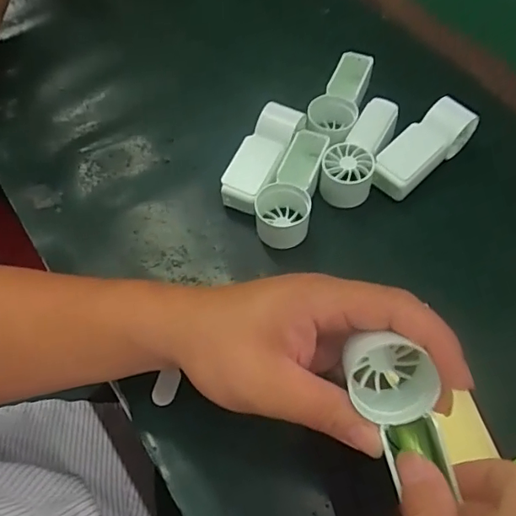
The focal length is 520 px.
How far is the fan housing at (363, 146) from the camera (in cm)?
41.5
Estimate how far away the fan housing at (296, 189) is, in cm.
40.0
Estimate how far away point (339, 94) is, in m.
0.427
